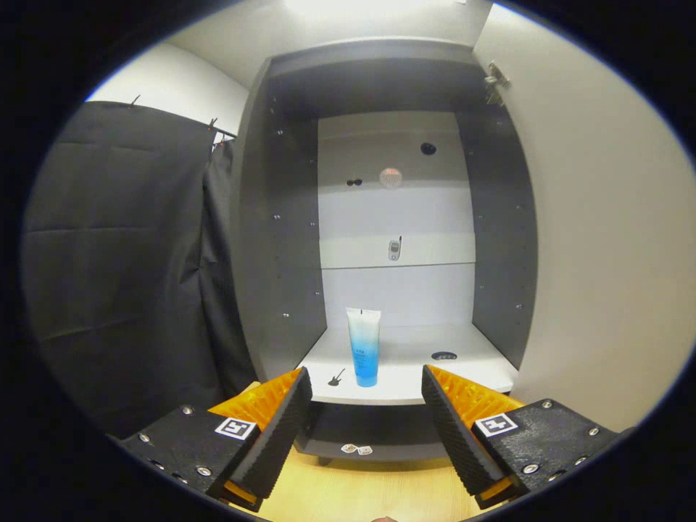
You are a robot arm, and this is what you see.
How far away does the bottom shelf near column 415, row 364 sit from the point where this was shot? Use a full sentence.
In this image, the depth of the bottom shelf near column 415, row 364 is roughly 32.9 cm.
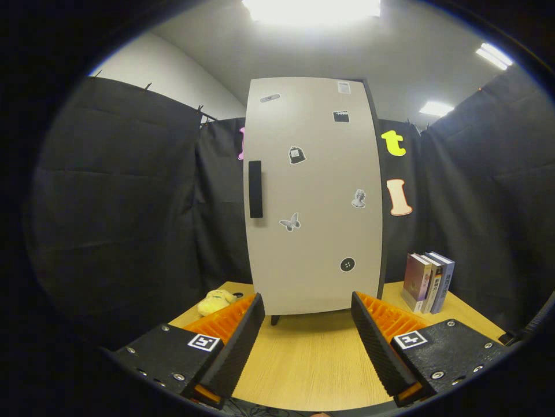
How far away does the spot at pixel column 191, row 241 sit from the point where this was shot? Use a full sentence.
In this image, the depth of the spot at pixel column 191, row 241 is roughly 108.9 cm.
